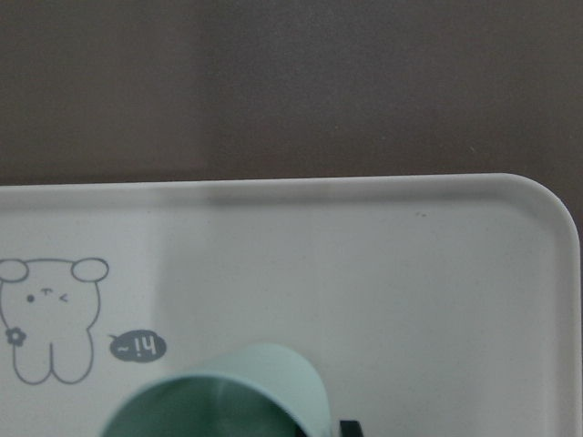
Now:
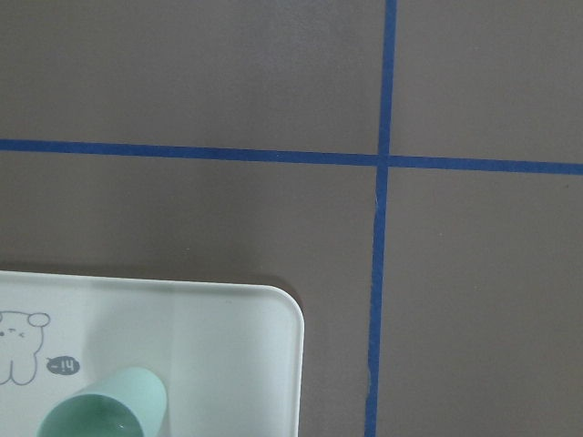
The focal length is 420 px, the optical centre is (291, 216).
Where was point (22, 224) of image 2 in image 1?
[48, 110]
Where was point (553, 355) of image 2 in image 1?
out of view
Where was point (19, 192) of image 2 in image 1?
[39, 56]
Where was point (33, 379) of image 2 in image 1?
[89, 372]
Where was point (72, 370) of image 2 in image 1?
[153, 353]
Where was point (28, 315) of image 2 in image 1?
[72, 263]
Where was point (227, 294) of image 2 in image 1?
[418, 200]
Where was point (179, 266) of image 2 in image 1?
[325, 158]
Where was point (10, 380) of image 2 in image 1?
[51, 375]
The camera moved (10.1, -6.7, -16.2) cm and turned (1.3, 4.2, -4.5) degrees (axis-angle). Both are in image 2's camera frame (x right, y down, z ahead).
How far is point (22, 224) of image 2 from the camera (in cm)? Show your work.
Same point in image 1: (48, 110)
Lens distortion: small
Corrected for the turn = (48, 110) rotated by (-1.3, -4.2, 4.5) degrees = (16, 95)
Parallax in y = 95 - 224 = -129 px
Pixels from centre = 95 - 216 = -121 px
Depth = (focal length · move down - pixels from centre · move ahead) / parallax = (420 · (-6.7) - (-121) · (-16.2)) / (-129) = (-2814 - 1960.2) / (-129) = -4774.2 / (-129) = 37.0 cm
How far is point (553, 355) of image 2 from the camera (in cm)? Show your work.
Same point in image 1: out of view, so can't triangulate
Depth ≈ 36.8 cm
